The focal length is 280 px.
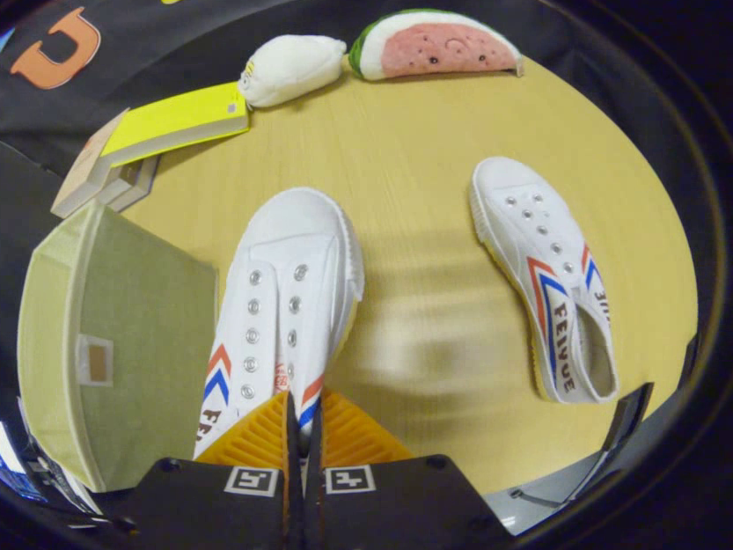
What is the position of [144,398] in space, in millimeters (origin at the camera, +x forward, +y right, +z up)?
(152, -168, -116)

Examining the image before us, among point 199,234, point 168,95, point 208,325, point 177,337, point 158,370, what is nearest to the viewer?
point 158,370

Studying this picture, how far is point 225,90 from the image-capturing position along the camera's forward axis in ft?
1.218

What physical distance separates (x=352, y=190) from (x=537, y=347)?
0.252 metres

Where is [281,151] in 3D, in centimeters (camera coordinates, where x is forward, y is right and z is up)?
(35.2, -11.2, 20.1)

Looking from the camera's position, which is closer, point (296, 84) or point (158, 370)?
point (158, 370)

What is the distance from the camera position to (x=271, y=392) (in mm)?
128

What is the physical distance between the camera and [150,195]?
387 millimetres

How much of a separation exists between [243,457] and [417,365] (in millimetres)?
168

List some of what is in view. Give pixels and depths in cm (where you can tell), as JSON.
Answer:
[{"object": "green storage box", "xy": [116, 339], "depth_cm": 14.0}, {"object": "watermelon plush", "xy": [433, 44]}, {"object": "white plush", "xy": [289, 68], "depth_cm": 30.1}, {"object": "white shoe", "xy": [283, 304]}]

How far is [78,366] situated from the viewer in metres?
0.100

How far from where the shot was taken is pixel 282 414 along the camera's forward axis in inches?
4.15

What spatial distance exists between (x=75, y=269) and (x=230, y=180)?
0.927ft

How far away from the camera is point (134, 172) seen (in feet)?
1.153

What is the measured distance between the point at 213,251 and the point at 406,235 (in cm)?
22.4

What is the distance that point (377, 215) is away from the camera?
278mm

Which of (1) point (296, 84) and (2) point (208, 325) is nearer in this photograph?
(2) point (208, 325)

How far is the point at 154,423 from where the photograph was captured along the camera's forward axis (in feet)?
0.496
